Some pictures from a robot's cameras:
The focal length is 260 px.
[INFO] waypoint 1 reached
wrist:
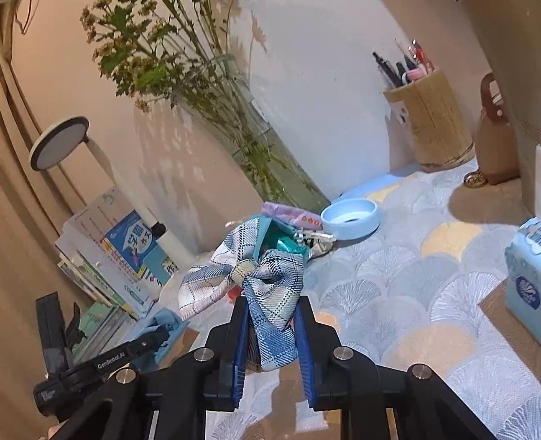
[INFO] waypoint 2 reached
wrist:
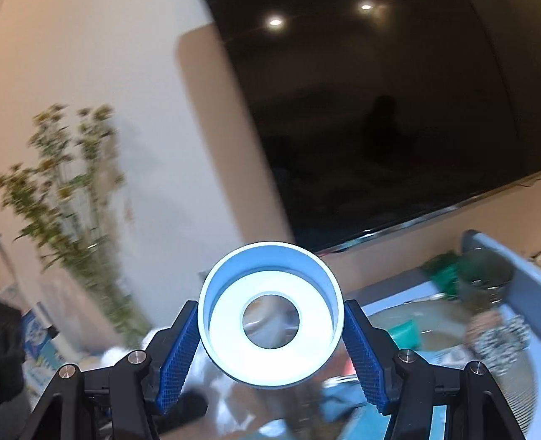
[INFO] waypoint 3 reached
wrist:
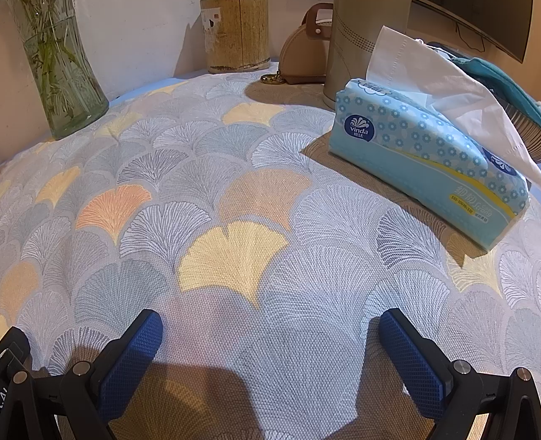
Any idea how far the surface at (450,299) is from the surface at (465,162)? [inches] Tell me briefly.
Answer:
2.9 inches or so.
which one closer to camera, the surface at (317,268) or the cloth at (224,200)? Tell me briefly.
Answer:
The surface at (317,268), by the look of it.
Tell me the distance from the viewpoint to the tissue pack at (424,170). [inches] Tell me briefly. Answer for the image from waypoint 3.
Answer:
Maybe 5.0 inches.
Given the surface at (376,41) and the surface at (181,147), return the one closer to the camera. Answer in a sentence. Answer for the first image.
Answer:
The surface at (376,41) is closest.
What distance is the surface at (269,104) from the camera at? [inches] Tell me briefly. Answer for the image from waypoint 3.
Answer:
Roughly 9.2 inches from the viewpoint.
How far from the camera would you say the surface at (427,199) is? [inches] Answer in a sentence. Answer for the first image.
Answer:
It's 10.1 inches away.
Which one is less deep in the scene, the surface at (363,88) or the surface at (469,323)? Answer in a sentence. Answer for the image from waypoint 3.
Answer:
That's the surface at (469,323).
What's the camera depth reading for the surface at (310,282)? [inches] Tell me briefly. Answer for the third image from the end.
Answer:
Close to 10.5 inches.
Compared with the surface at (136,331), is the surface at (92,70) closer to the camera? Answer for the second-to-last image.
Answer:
Yes.
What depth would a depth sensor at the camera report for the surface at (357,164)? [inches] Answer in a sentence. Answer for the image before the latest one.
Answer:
The surface at (357,164) sits about 12.5 inches away.
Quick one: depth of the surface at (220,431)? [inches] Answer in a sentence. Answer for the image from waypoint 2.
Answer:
The surface at (220,431) sits about 10.1 inches away.
